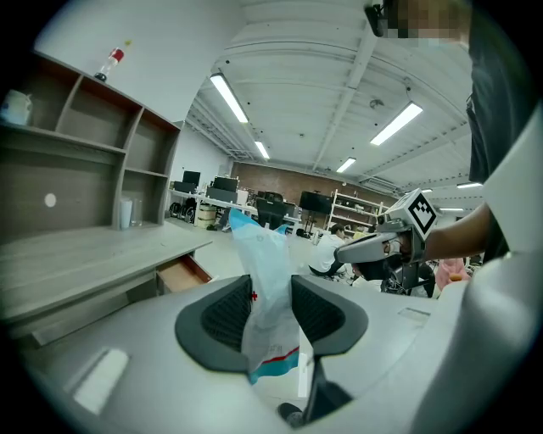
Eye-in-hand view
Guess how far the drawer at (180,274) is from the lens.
0.46 metres

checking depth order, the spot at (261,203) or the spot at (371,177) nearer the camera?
the spot at (261,203)

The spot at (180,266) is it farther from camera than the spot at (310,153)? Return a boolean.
false

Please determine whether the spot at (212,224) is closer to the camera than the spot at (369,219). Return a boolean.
true

